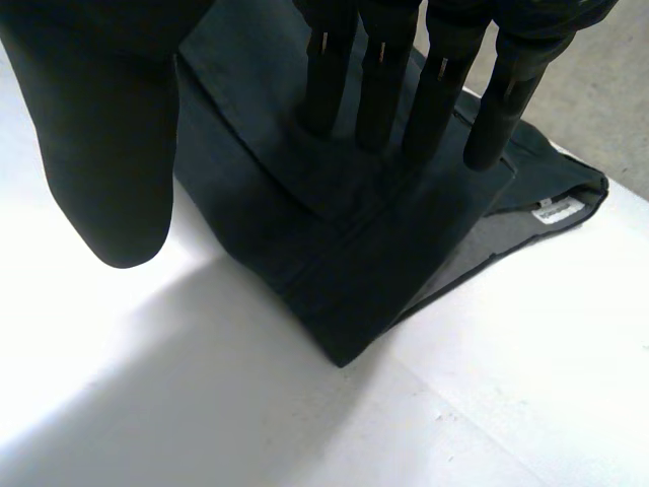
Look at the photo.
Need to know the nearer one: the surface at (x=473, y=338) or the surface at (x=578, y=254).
The surface at (x=473, y=338)

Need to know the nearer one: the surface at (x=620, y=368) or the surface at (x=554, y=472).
The surface at (x=554, y=472)

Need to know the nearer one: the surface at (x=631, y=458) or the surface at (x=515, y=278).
The surface at (x=631, y=458)

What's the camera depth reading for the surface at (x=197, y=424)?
5.2 inches

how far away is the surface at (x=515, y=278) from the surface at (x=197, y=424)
8.6 inches

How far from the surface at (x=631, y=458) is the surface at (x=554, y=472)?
2.1 inches

